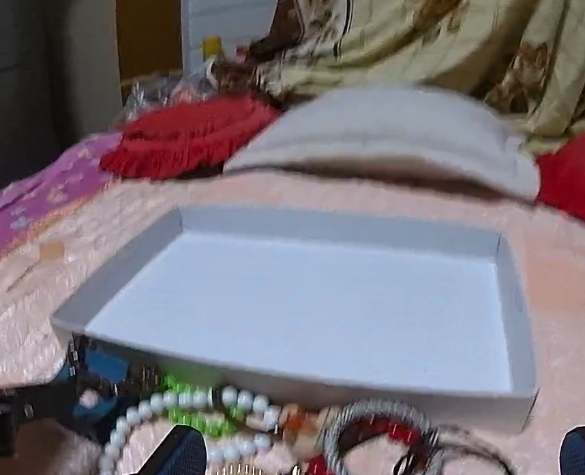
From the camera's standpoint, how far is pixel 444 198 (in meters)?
0.498

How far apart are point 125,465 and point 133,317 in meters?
0.143

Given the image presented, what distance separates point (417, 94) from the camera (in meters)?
0.589

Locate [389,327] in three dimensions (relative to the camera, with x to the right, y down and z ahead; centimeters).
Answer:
(6.8, 6.3, 28.7)

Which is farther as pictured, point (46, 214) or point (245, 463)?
point (46, 214)

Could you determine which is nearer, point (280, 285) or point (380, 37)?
point (280, 285)

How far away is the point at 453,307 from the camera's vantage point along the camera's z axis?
30.4 cm

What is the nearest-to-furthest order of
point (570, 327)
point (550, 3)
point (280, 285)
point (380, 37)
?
point (570, 327) < point (280, 285) < point (550, 3) < point (380, 37)

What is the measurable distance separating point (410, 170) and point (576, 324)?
30.5 centimetres

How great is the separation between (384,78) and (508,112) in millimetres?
327

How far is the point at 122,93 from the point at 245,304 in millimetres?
1563

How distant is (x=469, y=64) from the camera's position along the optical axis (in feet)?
2.837

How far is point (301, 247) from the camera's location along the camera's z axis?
0.407 m

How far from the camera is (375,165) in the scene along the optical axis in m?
0.537

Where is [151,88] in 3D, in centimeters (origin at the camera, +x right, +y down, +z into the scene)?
(-40.0, -41.7, 107.6)

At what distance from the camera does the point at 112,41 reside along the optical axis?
1.505 meters

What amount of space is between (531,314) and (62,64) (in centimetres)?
205.2

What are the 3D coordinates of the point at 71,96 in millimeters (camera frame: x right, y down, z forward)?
(-1043, -682, 1689)

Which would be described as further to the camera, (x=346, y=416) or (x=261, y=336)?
(x=261, y=336)

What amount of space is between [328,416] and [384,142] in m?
0.397

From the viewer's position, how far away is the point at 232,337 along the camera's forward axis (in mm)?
293

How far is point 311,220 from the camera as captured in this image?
41.2 cm

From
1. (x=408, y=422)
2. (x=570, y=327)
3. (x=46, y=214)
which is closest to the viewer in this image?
(x=408, y=422)
